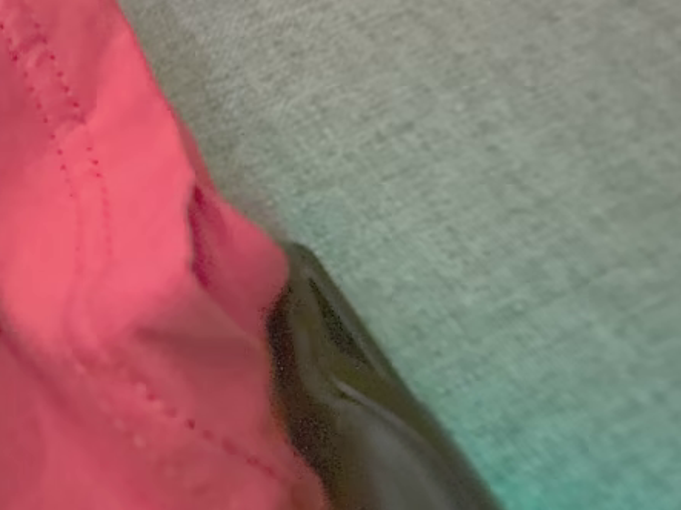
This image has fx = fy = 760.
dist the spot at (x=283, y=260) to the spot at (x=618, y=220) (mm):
43
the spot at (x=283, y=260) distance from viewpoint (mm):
97
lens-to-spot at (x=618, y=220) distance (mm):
110
